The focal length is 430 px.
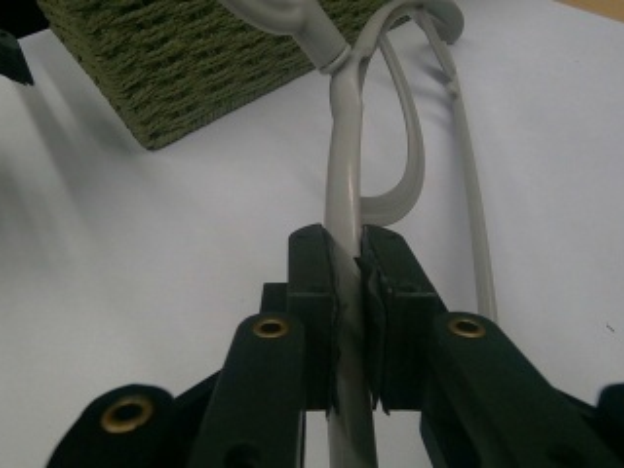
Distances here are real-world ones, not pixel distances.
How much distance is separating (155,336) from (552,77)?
0.996 ft

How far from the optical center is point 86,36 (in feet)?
0.755

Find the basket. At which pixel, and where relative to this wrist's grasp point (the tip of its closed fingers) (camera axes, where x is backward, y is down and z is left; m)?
(186, 49), offset (-0.152, -0.122, 0.086)

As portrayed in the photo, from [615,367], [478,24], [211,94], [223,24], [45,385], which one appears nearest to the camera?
[615,367]

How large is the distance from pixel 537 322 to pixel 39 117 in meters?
0.376

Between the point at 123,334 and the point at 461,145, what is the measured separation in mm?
220

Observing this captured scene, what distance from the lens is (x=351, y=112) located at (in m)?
0.102

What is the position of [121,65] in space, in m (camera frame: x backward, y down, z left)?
(-0.248, -0.100, 0.113)

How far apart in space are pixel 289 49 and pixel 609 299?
9.86 inches

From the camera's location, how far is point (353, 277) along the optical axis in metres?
0.090

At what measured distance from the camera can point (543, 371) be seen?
0.178 metres

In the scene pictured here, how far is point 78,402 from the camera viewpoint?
19.2cm

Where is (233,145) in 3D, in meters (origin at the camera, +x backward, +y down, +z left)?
(-0.288, -0.061, 0.054)

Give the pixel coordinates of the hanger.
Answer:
[342, 147]

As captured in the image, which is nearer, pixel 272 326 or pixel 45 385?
pixel 272 326

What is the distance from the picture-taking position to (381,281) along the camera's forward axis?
0.258 feet

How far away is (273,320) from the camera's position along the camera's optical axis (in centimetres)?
7.0

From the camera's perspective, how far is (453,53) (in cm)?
32.3

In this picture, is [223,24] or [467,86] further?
[467,86]
